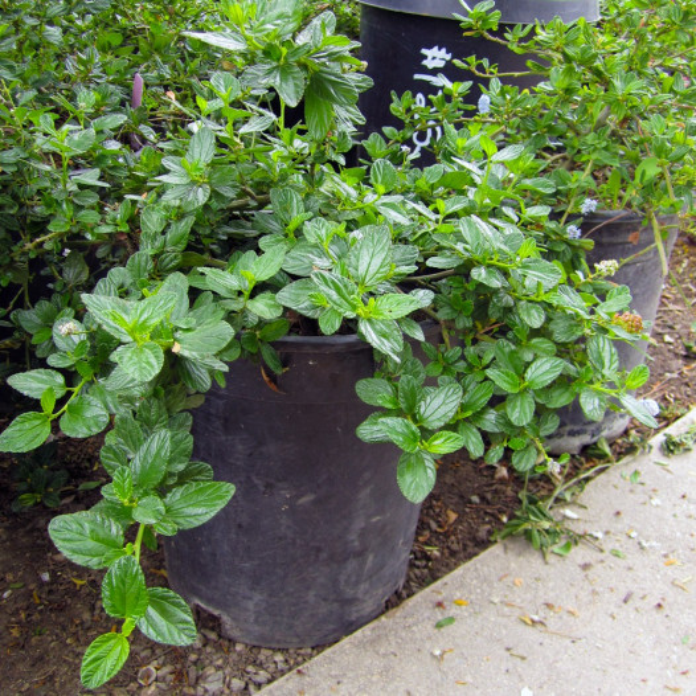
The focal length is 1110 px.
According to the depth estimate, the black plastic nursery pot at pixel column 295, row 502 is 1041 mm from the camera.
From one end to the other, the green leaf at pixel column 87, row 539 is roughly 52 mm.
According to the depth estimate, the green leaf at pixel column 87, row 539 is 737 mm from the camera.
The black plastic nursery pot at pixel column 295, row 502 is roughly 296 mm across.
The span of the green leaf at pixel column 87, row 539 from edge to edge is 36 mm.
